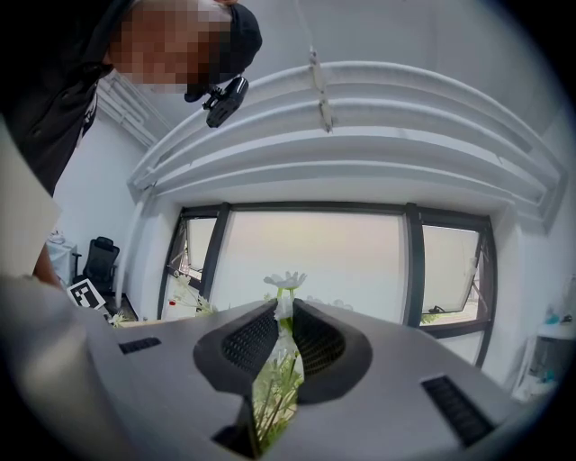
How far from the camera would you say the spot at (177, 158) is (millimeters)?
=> 909 mm
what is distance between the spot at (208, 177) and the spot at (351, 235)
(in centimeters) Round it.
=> 133 cm
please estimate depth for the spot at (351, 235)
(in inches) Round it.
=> 36 in
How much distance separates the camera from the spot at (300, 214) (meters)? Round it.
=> 1.07 m
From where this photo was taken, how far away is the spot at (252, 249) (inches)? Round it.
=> 44 in
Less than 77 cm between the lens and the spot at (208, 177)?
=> No
